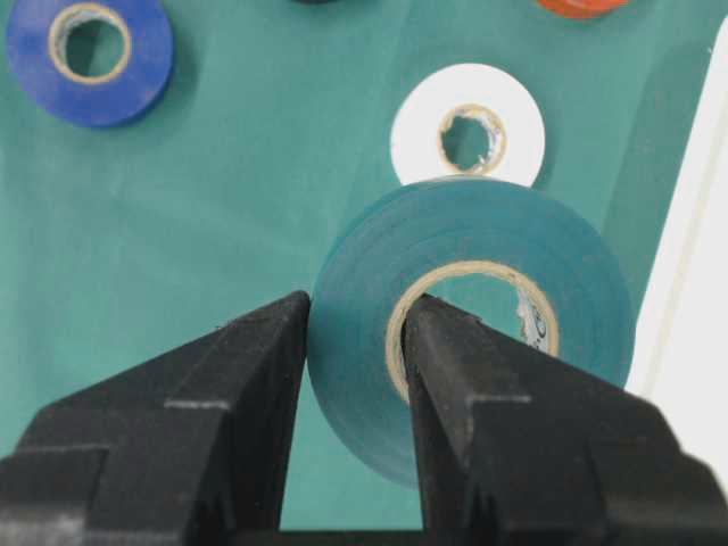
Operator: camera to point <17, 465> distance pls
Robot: 7.8 centimetres
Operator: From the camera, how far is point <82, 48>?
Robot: 34.5 centimetres
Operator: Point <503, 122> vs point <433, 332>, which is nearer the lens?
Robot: point <433, 332>
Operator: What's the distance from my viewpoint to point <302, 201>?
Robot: 36.7 centimetres
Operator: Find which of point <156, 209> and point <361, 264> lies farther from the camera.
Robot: point <156, 209>
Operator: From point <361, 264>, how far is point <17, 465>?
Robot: 7.9 centimetres
